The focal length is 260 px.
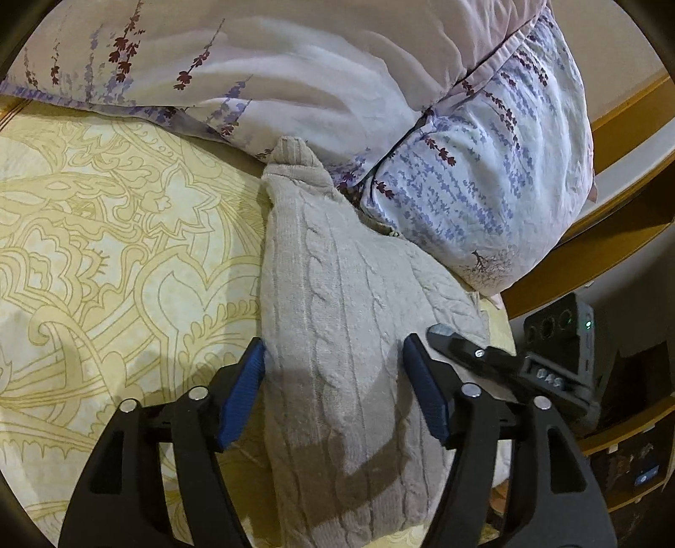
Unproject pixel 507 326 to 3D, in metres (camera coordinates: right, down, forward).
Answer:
(0.421, 0.129, 0.532)

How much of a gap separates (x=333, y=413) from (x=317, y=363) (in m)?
0.023

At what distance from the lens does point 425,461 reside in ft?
0.325

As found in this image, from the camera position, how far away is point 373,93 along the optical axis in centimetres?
15.4

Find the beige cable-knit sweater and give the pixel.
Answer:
(350,337)

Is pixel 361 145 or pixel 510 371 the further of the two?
pixel 361 145

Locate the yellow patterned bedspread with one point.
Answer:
[106,253]

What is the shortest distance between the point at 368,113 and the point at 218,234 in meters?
0.134

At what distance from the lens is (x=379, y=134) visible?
185 mm

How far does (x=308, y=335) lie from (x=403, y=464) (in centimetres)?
7.9

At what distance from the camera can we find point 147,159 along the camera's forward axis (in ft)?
0.385

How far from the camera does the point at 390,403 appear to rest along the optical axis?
10.9 centimetres

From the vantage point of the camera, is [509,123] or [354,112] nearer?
[354,112]

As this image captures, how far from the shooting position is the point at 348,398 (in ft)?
0.335

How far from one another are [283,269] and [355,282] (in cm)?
3.8

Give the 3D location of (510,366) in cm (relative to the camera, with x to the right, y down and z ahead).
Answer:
(10.8, 5.8, 12.9)

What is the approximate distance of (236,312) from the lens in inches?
5.05

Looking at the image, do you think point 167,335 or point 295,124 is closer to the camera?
point 167,335

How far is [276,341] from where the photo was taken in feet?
0.378
